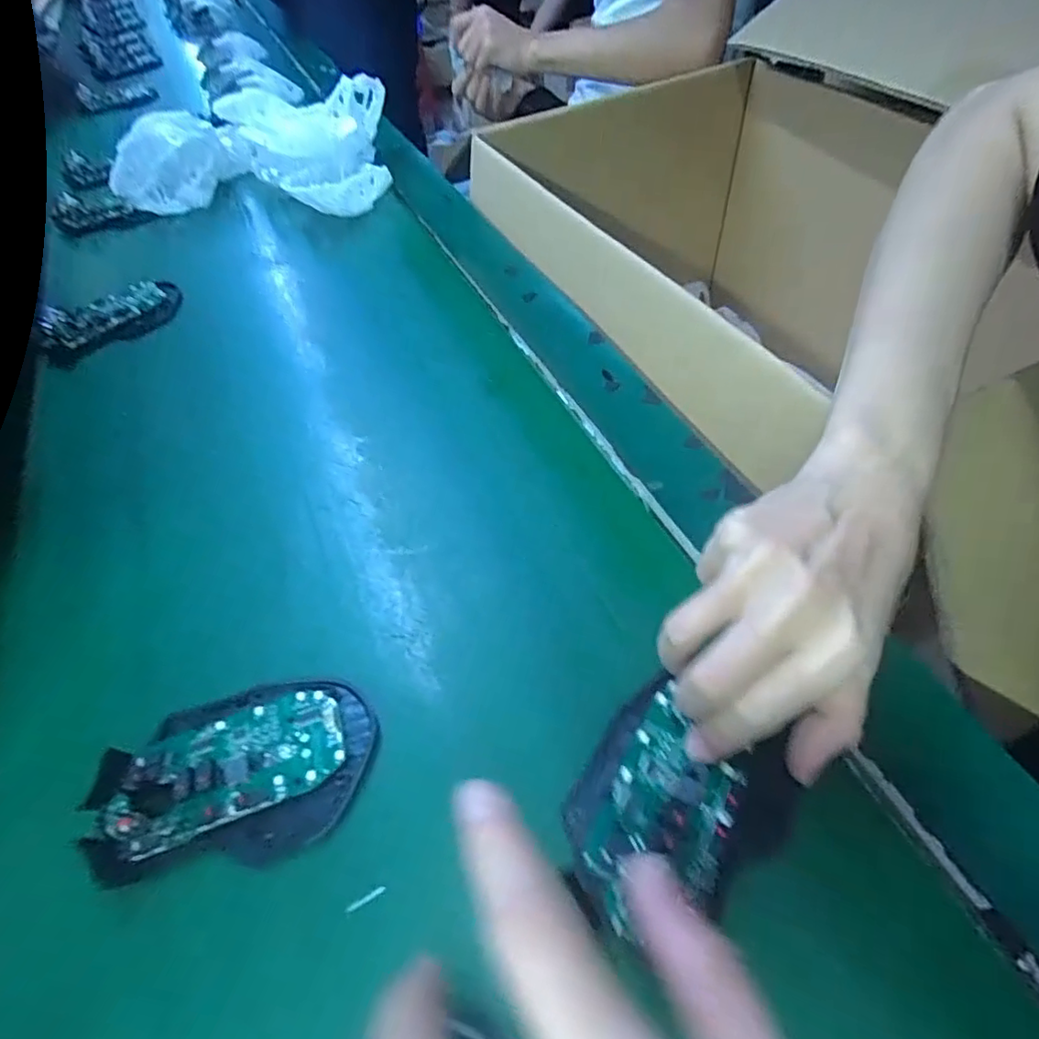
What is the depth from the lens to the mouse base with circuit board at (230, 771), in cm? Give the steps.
Opposite edges: (78, 842), (380, 741)
Actual size parallel to the image plane ≈ 13.9 cm
Size in pixels = sqrt((380 - 78)^2 + (842 - 741)^2) = 318 px
Focal length ≈ 570 px
Distance from the camera = focal length * actual size / size in pixels = 570 * 13.9 / 318 = 24.9 cm
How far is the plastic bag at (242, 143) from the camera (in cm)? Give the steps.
Opposite edges: (109, 175), (376, 150)
Actual size parallel to the image plane ≈ 28.0 cm
Size in pixels = sqrt((376 - 109)^2 + (175 - 150)^2) = 268 px
Distance from the camera = focal length * actual size / size in pixels = 570 * 28.0 / 268 = 59.6 cm
